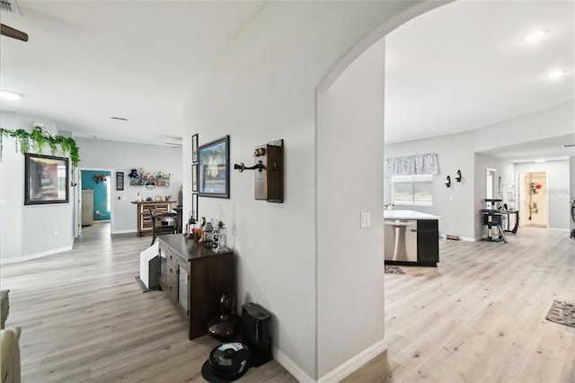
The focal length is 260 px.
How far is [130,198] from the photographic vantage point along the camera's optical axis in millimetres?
8188

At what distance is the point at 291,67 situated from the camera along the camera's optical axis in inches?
78.0

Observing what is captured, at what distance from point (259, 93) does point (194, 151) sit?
188 centimetres

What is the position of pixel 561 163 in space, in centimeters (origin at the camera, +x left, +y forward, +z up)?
(-946, 903, 98)

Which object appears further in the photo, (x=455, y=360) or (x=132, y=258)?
(x=132, y=258)

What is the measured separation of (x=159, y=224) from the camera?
307 inches

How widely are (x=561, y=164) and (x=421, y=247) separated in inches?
334

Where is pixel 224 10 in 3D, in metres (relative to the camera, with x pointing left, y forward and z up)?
(0.56, 2.29, 1.59)

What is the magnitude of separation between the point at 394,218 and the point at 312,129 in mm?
3674

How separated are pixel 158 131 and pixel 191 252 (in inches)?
207

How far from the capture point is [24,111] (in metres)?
5.09

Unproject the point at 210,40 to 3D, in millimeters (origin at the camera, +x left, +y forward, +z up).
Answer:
(809, 2752, 1585)

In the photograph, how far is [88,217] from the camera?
390 inches

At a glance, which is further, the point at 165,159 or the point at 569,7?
the point at 165,159

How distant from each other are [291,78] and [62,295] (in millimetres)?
4002

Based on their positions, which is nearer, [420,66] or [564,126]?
[420,66]

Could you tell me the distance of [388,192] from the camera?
8.92m

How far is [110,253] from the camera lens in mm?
5582

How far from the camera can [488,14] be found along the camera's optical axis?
2375 millimetres

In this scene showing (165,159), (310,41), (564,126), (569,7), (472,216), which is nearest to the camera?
(310,41)

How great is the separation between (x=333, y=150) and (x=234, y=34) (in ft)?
5.71

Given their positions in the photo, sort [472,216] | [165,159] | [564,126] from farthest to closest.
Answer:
[165,159] > [472,216] > [564,126]

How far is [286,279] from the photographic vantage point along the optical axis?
2.01 m
